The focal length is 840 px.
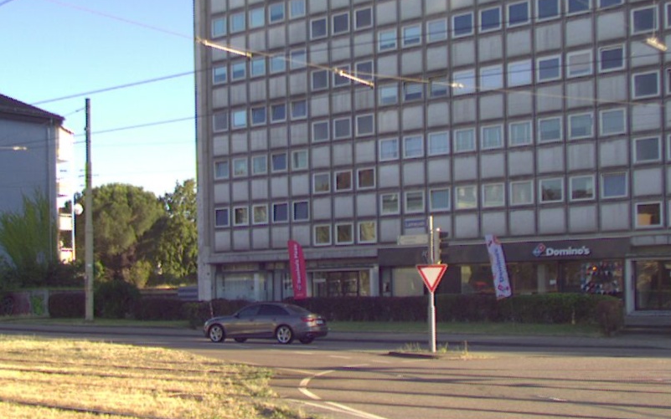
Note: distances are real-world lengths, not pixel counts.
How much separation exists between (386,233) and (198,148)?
583 inches

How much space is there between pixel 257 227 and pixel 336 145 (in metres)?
7.05

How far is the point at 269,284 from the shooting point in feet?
168

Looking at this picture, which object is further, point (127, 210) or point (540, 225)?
point (127, 210)

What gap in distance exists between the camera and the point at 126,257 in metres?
69.6

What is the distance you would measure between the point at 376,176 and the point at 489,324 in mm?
13764

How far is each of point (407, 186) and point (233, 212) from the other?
38.5ft

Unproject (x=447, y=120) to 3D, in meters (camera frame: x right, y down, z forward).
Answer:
(5.79, -4.50, 44.88)

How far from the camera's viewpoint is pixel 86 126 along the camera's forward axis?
43738 mm

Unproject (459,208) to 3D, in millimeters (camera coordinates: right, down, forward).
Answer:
(6374, 18, 44187)

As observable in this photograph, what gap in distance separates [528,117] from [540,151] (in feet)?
5.83

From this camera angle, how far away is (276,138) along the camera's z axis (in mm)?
50139

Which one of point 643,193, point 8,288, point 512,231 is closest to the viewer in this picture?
point 643,193

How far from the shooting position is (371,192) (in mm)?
46859

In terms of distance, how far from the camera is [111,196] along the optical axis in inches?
2768

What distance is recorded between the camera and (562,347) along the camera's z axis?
27.8m

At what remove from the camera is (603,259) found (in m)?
40.2

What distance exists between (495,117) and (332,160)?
9.65 meters

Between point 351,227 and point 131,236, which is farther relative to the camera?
point 131,236

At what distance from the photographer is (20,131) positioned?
213 feet

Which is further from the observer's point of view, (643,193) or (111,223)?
(111,223)

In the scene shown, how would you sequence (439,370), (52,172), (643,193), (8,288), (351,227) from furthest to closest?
(52,172) → (8,288) → (351,227) → (643,193) → (439,370)

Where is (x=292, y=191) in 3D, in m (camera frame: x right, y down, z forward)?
(-2.59, -1.00, 49.45)
